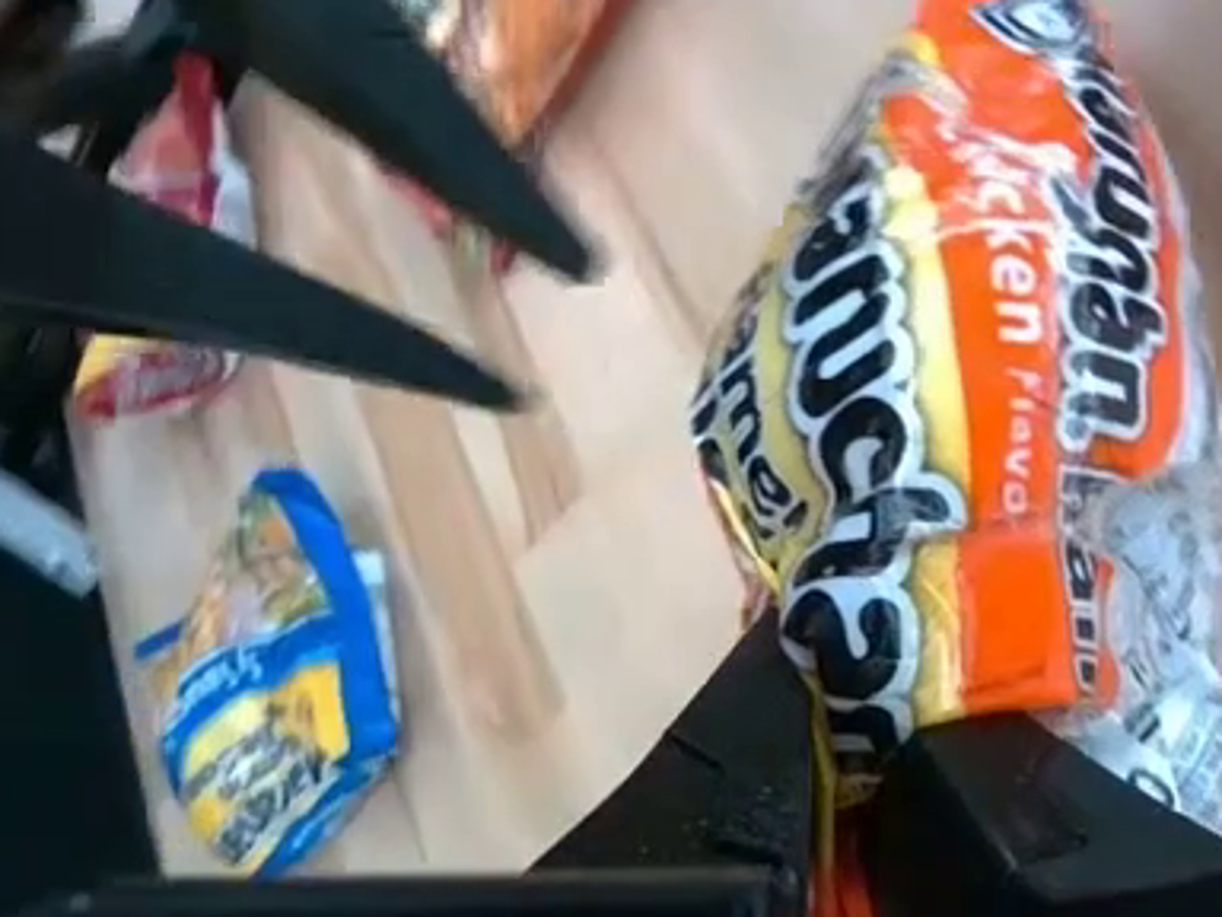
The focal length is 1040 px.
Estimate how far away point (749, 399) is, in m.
0.102
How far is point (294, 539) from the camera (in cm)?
35.2
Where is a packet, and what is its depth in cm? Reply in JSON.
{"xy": [272, 689], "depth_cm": 34.9}
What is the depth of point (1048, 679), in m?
0.082
